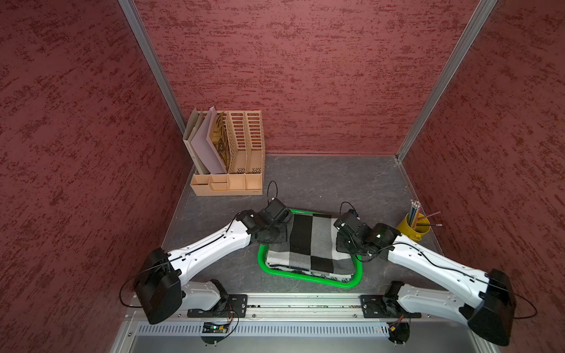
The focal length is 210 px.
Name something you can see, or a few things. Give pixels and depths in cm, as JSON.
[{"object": "brown patterned book", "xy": [219, 135], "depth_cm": 102.6}, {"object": "lilac folder", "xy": [209, 160], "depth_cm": 104.3}]
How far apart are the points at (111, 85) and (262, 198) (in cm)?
69.6
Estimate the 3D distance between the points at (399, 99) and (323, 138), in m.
0.405
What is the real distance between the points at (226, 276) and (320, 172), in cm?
67.0
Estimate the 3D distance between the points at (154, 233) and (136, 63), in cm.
65.9
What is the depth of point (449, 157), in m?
0.899
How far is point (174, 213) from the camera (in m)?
1.047
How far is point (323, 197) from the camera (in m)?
1.050
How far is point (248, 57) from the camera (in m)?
0.847
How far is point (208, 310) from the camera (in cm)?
61.6
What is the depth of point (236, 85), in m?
0.944
